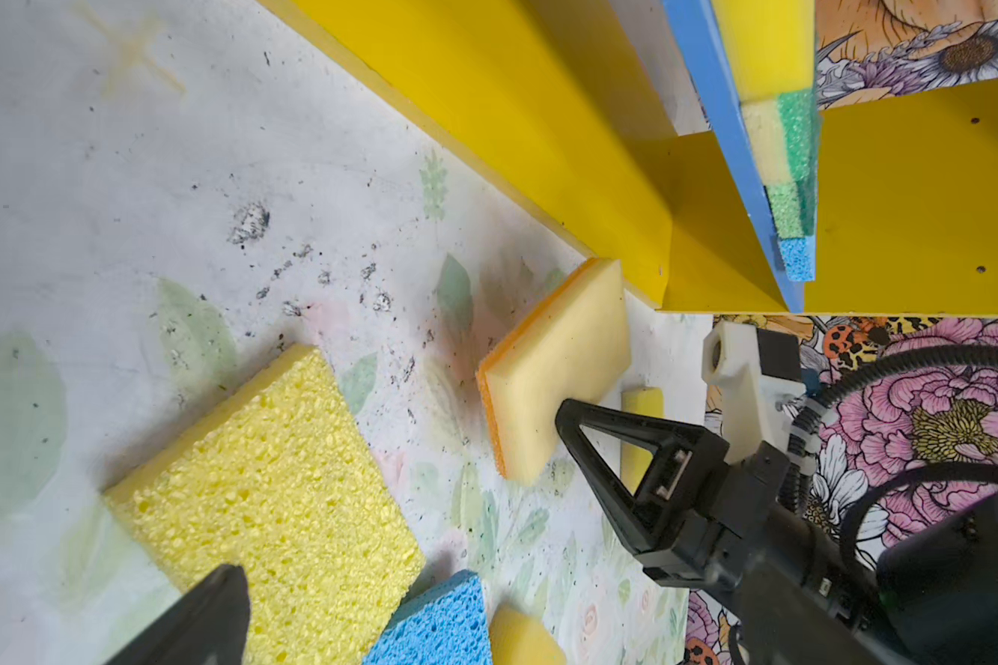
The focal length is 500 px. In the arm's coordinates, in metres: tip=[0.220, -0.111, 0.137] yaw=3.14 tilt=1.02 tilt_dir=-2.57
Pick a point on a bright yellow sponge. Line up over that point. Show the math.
Bright yellow sponge: pixel (270, 522)
Where the gripper would land: (200, 484)
Error right in the picture ≈ 0.025 m
Error up in the picture ≈ -0.019 m
Picture right, in the arm's axes = (cos(yaw), sin(yaw)) = (cos(3.14), sin(3.14)) = (-1.000, 0.002)
Picture up, in the arm's axes = (-sin(yaw), cos(yaw)) = (-0.002, -1.000)
Move = error right × picture right + error up × picture up = 0.025 × (-1.000, 0.002) + (-0.019) × (-0.002, -1.000) = (-0.025, 0.019) m
Goal = tip + move = (0.220, -0.111) + (-0.025, 0.019) = (0.195, -0.092) m
Length of the move = √((-0.025)² + 0.019²) = 0.031 m
Lined up to begin with (within 0.02 m)? 0.031 ≥ 0.02, so no
